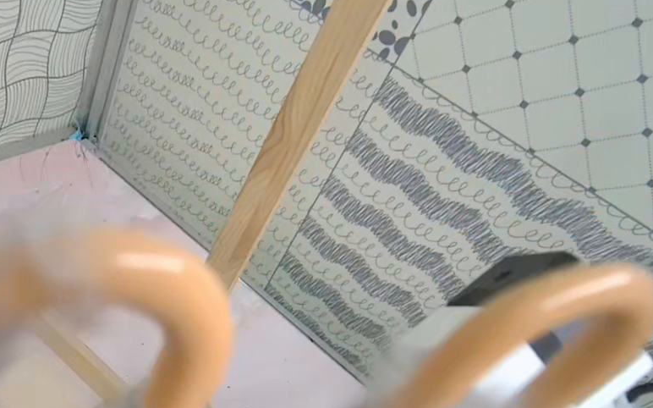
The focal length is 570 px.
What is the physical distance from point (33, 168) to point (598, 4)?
0.57 meters

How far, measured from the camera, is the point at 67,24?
681 mm

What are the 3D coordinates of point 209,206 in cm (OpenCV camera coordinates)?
(-16.1, 0.2, 77.8)

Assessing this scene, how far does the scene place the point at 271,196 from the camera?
0.35 meters

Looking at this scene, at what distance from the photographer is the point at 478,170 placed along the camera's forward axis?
0.64 metres

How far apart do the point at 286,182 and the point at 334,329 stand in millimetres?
436

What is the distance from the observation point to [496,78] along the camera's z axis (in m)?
0.61

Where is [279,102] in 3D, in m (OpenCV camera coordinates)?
(-0.061, -0.108, 0.698)

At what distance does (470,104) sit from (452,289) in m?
0.18

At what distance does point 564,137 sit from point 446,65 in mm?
120

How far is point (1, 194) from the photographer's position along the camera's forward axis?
1.909 ft

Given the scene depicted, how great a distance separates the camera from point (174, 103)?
75.5 centimetres

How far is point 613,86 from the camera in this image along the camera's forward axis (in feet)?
1.90

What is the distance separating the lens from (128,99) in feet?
2.56

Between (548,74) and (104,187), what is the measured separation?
47.2 centimetres

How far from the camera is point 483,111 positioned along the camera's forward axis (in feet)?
2.04

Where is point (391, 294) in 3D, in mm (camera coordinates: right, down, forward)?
(69, 102, 707)

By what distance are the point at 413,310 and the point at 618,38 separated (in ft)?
0.97
